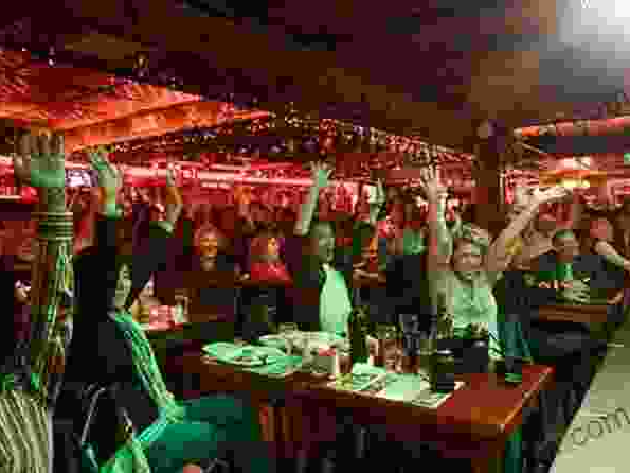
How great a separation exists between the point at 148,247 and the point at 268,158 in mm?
7086

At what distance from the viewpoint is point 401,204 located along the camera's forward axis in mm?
6564

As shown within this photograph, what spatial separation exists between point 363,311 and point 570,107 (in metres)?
2.95

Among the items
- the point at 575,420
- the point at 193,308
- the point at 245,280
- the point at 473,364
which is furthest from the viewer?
the point at 245,280

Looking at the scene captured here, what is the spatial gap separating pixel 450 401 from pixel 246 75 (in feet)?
5.98

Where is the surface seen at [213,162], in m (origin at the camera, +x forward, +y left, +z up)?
(10.70, 2.18, 1.58)

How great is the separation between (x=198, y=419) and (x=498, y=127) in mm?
3887

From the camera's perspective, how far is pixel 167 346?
11.9 feet

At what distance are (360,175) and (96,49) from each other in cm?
1261

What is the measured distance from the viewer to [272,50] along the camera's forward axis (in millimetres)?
2671

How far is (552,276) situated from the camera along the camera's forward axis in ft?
16.5

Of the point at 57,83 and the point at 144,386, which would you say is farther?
the point at 57,83

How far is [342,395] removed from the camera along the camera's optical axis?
6.97 ft

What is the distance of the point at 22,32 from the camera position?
185 centimetres

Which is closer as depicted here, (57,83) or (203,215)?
(57,83)

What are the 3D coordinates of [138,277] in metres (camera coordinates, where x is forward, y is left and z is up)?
(2.77, 0.99, -0.23)

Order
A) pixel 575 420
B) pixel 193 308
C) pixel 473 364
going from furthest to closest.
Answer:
pixel 193 308, pixel 473 364, pixel 575 420

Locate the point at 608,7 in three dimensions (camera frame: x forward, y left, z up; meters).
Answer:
(2.26, -1.30, 1.01)

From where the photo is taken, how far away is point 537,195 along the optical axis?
2.76 metres

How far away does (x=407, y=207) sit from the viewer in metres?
6.44

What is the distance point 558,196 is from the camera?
2.83 m

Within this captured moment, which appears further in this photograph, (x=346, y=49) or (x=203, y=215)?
(x=203, y=215)

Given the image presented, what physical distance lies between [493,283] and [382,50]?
5.06 ft
